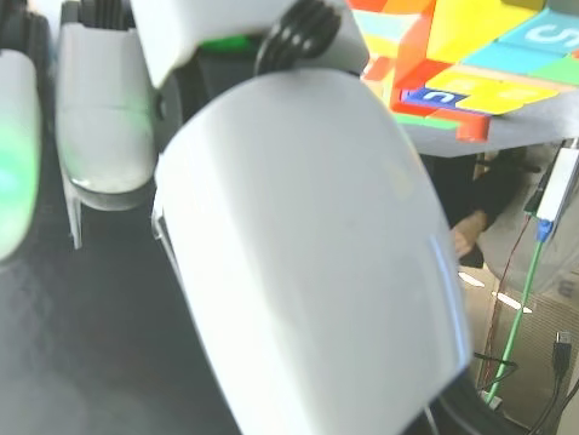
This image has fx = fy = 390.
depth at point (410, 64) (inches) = 8
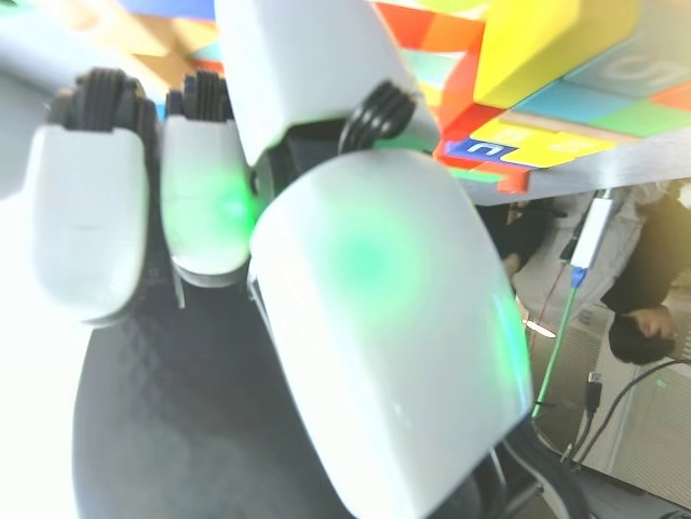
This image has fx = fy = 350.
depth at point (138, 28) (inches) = 4
